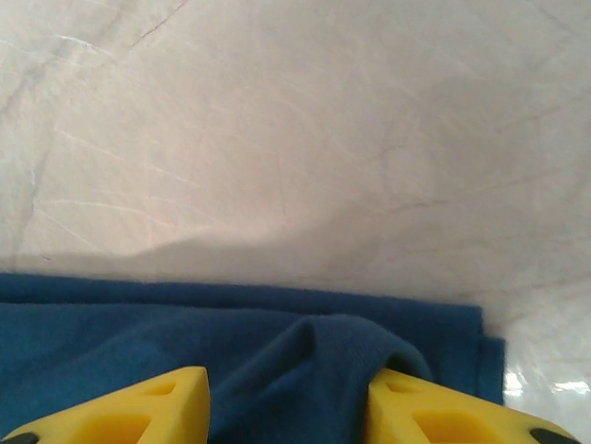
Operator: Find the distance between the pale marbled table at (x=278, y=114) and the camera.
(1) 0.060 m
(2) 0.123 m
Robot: 2
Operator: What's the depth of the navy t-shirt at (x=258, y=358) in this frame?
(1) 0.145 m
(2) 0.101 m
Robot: 2
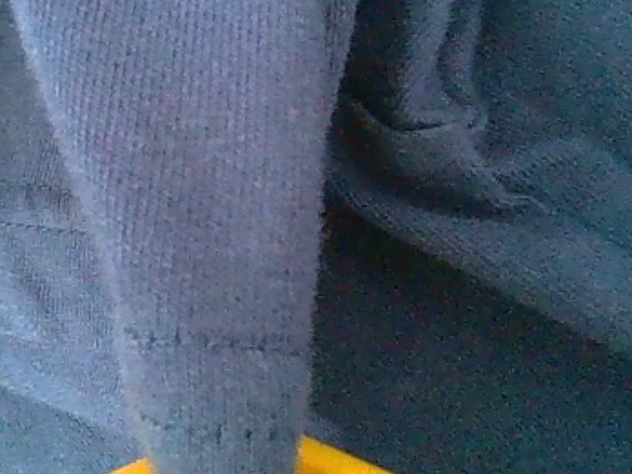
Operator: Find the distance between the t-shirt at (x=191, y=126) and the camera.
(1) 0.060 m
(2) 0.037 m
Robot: 1
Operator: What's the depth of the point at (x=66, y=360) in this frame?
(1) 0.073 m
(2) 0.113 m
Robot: 2
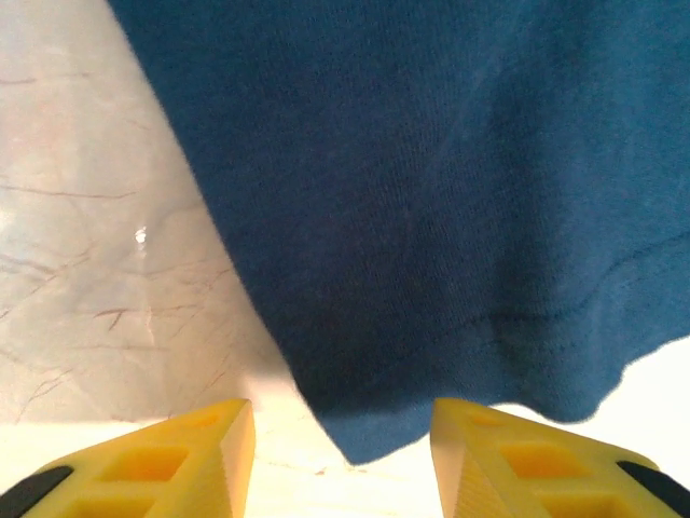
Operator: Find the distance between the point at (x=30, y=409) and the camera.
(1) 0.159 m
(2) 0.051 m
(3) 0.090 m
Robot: 3
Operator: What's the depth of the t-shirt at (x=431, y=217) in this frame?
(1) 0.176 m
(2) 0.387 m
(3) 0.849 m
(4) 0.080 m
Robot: 4
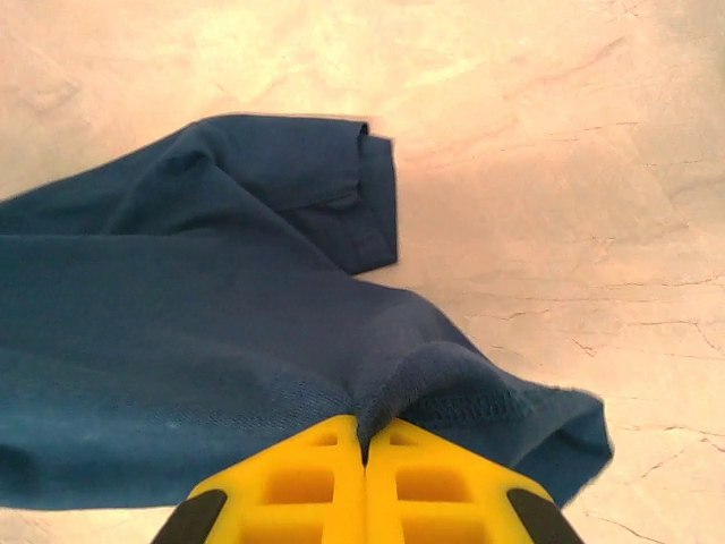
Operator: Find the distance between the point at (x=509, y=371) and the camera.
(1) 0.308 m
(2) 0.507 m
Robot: 1
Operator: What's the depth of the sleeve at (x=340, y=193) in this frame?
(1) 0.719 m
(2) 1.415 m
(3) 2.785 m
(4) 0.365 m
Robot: 4
